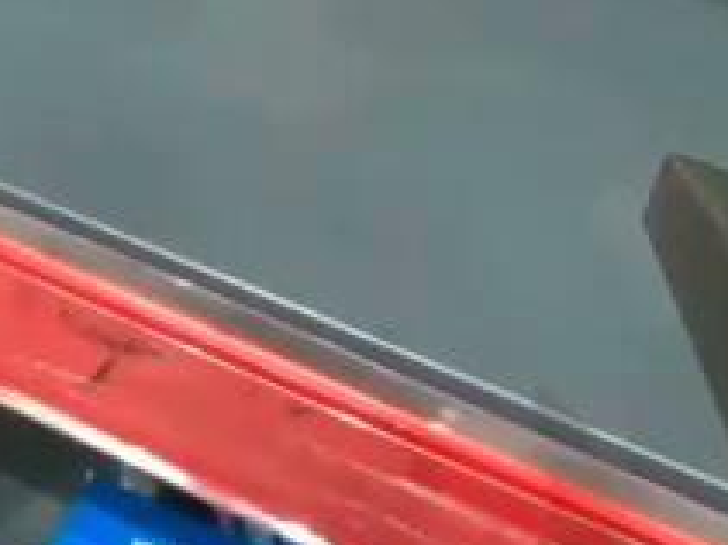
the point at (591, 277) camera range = 27.6cm.
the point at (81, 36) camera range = 28.7cm.
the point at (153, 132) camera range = 27.4cm.
